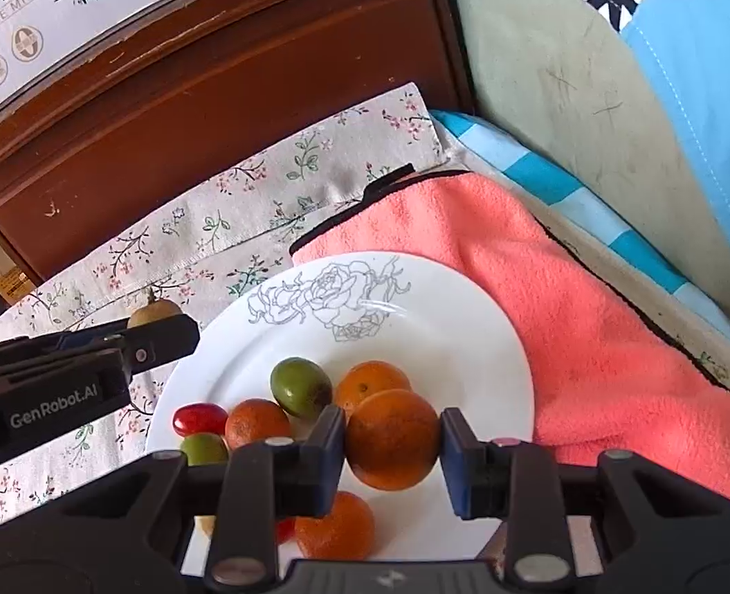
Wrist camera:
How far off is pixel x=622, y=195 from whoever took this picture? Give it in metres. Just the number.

0.287

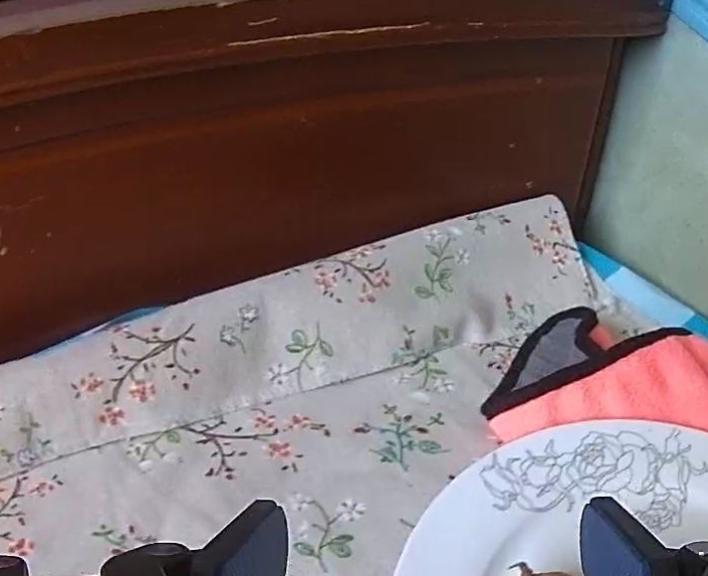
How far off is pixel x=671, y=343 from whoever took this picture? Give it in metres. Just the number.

0.341

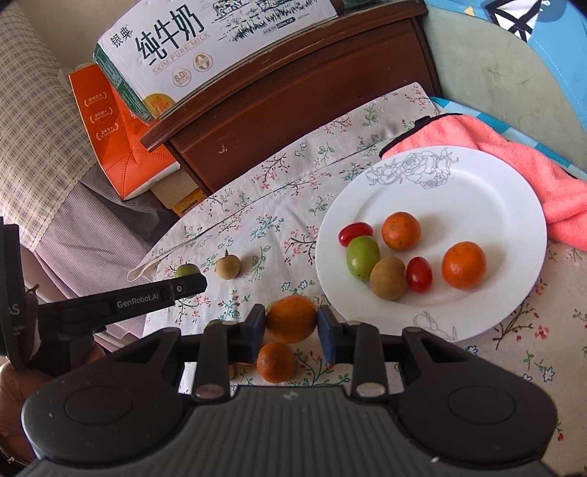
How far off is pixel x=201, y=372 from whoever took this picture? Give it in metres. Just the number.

0.063

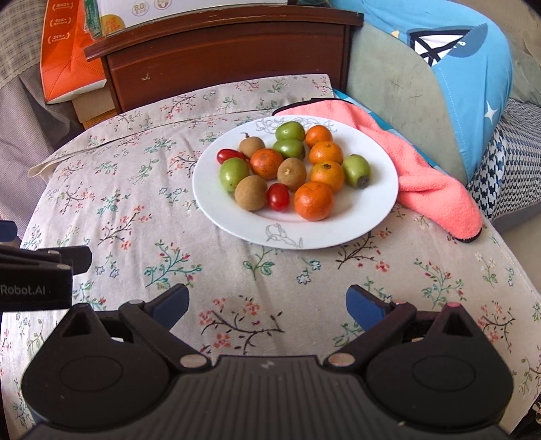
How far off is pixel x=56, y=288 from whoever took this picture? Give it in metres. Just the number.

0.074

